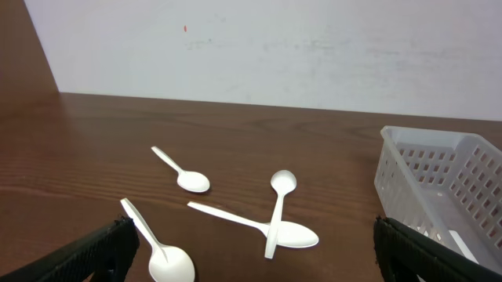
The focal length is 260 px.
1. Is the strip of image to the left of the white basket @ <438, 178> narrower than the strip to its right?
no
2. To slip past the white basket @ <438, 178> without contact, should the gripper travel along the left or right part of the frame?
left
